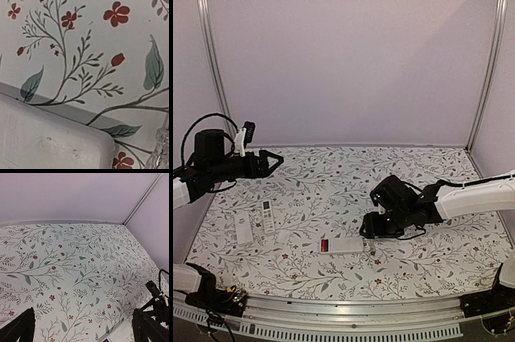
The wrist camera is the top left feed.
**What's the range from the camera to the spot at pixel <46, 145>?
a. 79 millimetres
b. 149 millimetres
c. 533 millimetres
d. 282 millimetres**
b.

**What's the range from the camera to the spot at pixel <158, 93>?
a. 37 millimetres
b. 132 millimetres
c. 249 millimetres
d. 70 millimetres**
b.

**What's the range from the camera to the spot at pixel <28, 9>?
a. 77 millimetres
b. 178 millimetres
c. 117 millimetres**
b.

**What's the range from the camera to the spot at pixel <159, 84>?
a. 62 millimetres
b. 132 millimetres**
b.

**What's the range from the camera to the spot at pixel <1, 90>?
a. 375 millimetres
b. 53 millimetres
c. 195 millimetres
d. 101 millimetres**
c.

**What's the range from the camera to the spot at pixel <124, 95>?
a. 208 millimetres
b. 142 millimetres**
b.

